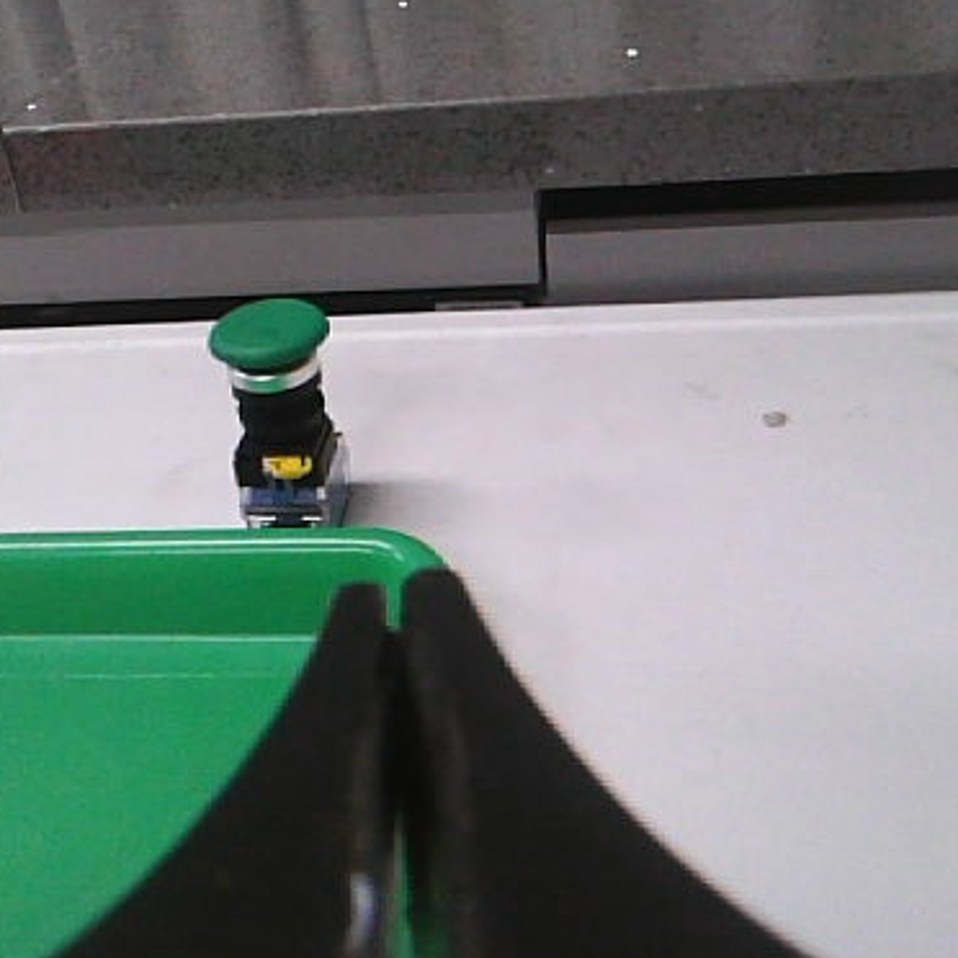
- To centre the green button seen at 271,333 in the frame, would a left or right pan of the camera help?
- Left.
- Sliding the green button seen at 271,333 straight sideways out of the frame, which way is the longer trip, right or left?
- Right.
